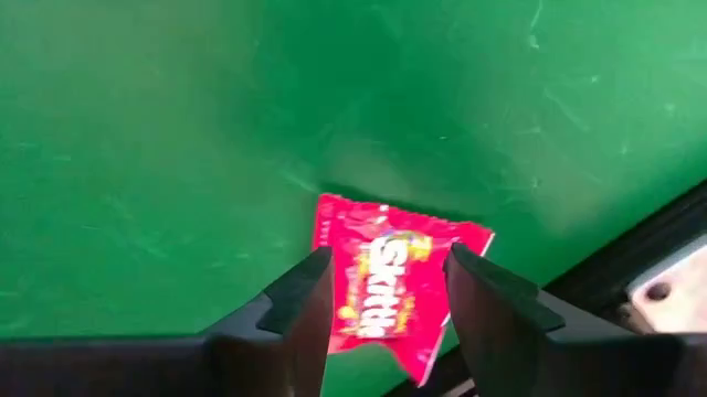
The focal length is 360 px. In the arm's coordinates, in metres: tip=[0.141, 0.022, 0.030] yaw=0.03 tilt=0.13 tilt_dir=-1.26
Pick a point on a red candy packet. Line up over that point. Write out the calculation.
Red candy packet: pixel (386, 280)
Going straight down, the gripper lands at: (386, 214)
Error right in the image ≈ 0.000 m
Error up in the image ≈ -0.026 m
Image right, in the arm's axes = (cos(yaw), sin(yaw)) = (cos(0.03), sin(0.03)) = (1.000, 0.030)
Image up, in the arm's axes = (-sin(yaw), cos(yaw)) = (-0.030, 1.000)
Move = error right * image right + error up * image up = 0.000 * (1.000, 0.030) + (-0.026) * (-0.030, 1.000) = (0.001, -0.026) m
New position = tip + move = (0.141, 0.022) + (0.001, -0.026) = (0.142, -0.004) m
Length of the move = sqrt(0.001^2 + (-0.026)^2) = 0.026 m
Lined up already (within 0.02 m)? 0.026 >= 0.02, so no
